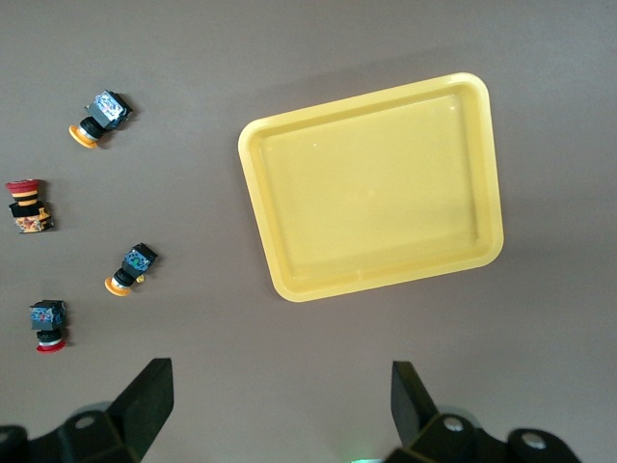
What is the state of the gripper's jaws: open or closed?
The jaws are open.
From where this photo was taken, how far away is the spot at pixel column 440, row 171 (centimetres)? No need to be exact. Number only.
53
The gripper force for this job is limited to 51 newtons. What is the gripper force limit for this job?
51 newtons
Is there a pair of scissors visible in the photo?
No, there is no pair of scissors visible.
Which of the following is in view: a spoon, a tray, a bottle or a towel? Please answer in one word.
Tray
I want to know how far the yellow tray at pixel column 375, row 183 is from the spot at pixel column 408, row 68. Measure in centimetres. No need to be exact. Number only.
16
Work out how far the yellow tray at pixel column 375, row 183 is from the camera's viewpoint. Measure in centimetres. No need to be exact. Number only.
53
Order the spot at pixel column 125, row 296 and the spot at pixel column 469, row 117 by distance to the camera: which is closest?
spot at pixel column 469, row 117
